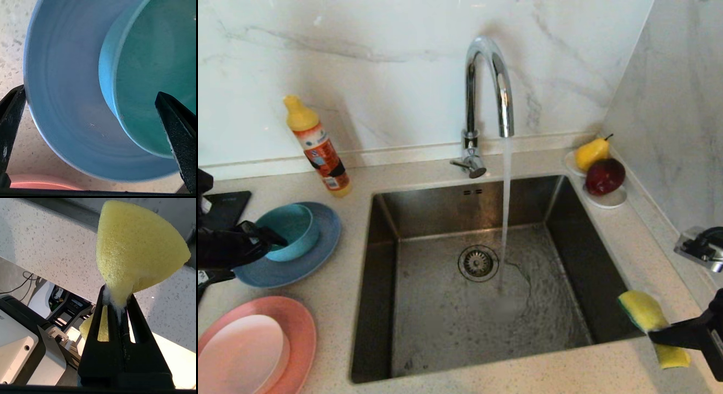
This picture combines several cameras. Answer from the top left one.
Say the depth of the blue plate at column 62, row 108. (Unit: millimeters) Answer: About 142 millimeters.
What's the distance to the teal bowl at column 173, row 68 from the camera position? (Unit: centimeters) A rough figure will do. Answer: About 16 centimeters.
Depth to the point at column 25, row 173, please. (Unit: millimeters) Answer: About 164 millimeters.
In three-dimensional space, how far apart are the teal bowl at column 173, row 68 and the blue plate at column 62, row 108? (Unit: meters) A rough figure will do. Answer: About 0.10 meters.
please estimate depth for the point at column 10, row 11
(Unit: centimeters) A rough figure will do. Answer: About 12 centimeters.
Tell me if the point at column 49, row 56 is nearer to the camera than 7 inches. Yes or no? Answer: Yes.
